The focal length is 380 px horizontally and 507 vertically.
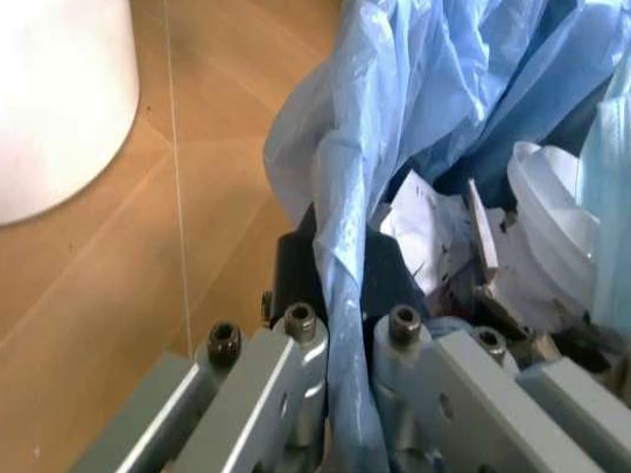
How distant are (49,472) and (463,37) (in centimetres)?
43.7

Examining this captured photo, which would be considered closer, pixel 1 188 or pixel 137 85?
pixel 1 188

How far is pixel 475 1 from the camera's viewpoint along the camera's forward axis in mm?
164

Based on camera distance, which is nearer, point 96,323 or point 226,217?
point 96,323

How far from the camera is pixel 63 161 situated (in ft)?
1.32

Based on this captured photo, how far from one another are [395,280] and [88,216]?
17.74 inches

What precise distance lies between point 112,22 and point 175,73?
15.9cm

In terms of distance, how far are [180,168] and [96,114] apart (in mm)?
112

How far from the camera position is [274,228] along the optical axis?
1.645 ft

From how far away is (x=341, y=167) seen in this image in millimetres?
116

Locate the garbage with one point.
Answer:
(534, 247)

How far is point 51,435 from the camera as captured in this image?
14.21 inches

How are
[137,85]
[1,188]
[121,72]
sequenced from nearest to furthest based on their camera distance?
1. [1,188]
2. [121,72]
3. [137,85]

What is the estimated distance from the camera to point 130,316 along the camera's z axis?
413mm

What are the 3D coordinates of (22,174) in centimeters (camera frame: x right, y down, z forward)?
(-30.5, -4.9, 37.6)

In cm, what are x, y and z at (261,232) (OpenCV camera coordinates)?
(-7.1, -0.4, 49.4)

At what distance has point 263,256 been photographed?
0.48 meters

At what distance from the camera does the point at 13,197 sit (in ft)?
1.27
